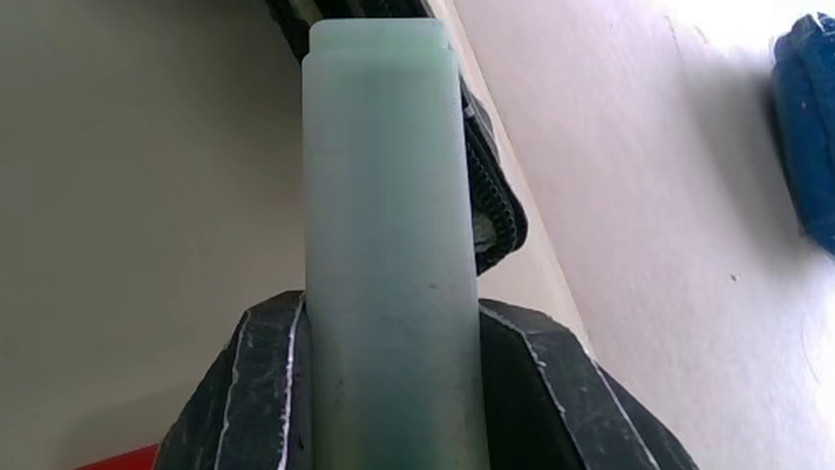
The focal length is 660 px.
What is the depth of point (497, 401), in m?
0.079
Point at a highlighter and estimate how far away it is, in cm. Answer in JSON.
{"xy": [387, 296], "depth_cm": 8.3}
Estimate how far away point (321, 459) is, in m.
0.080
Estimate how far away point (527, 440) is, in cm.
7.0
